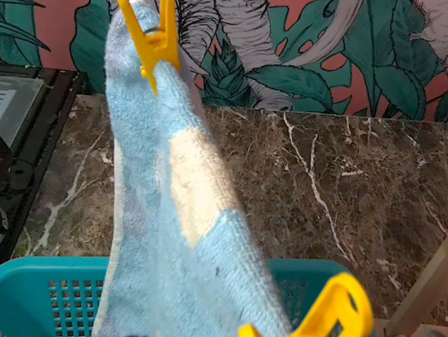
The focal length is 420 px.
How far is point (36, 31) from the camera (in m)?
0.690
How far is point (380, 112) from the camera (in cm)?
84.6
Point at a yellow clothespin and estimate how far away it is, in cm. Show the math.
Position in the image: (156, 45)
Endpoints: (133, 40), (177, 25)
Size in the image = √((177 - 133)² + (40 - 25)²) = 46 px
True size ≈ 2.1 cm
Depth = focal length · true size / size in the image = 420 · 2.1 / 46 = 19.2 cm
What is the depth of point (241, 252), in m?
0.129
